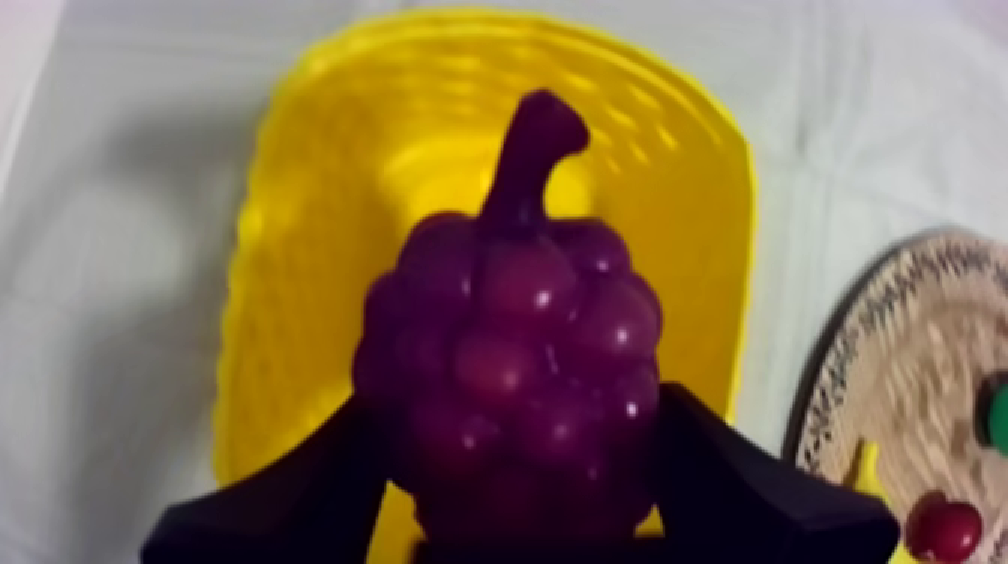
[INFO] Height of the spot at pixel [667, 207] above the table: 5.6 centimetres
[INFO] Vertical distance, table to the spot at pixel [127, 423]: 0.0 centimetres
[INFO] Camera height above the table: 31.3 centimetres
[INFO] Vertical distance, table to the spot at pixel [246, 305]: 11.5 centimetres
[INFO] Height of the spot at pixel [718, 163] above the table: 9.7 centimetres
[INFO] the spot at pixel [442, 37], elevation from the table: 10.0 centimetres
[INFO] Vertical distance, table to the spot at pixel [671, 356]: 6.8 centimetres
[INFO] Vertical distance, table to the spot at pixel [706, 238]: 8.5 centimetres
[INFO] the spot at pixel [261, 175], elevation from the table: 11.3 centimetres
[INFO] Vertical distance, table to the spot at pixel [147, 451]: 0.0 centimetres
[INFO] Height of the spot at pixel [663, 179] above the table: 5.5 centimetres
